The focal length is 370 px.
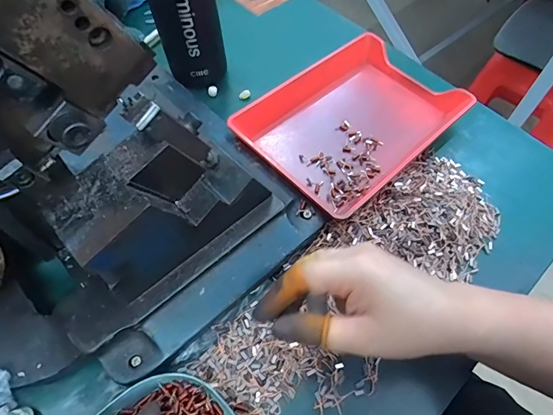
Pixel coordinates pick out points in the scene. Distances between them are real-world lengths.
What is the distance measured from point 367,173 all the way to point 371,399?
0.728ft

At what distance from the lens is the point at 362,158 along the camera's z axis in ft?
1.358

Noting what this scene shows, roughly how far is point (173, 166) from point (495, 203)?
1.107 feet

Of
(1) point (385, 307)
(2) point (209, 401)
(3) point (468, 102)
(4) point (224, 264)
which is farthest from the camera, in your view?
(3) point (468, 102)

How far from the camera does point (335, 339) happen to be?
9.16 inches

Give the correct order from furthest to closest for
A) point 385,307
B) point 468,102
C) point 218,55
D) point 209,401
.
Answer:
point 218,55 → point 468,102 → point 209,401 → point 385,307

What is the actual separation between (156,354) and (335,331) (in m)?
0.152

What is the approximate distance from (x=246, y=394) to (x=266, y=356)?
0.104 feet

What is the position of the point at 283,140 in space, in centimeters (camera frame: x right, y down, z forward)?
(0.9, -7.8, 43.3)

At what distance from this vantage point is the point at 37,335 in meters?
0.308

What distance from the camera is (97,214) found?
252 mm

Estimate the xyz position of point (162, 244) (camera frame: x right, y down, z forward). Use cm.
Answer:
(-8.5, 2.8, 29.0)

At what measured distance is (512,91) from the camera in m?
1.079

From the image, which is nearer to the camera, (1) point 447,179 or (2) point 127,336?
(2) point 127,336

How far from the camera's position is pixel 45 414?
0.304 meters

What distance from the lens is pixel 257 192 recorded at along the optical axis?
1.077ft

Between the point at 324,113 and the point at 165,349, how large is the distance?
31.5 centimetres

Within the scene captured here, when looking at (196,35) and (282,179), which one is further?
(196,35)

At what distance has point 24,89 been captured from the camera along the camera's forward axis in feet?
0.570

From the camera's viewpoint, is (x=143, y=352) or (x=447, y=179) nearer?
(x=143, y=352)

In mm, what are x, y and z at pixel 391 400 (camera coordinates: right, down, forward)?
(93, 155, 291)

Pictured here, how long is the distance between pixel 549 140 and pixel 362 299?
5.095 ft

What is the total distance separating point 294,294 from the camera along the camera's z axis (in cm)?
24.5
